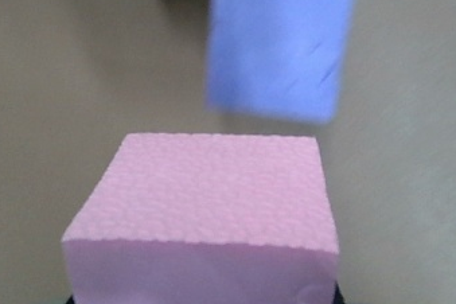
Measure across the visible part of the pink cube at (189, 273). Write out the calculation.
Real size ~ 6.1 cm
Endpoints: (69, 273), (335, 273)
Apparent size = 335 - 69 = 266 px
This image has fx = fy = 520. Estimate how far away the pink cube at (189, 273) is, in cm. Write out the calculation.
Distance = focal length * real size / apparent size = 520 * 6.1 / 266 = 11.9 cm
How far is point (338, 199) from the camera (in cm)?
30.5
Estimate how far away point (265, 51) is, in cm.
22.6
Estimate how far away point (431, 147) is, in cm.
29.3
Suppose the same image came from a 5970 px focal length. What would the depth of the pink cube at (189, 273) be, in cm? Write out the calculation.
Distance = focal length * real size / apparent size = 5970 * 6.1 / 266 = 136.9 cm
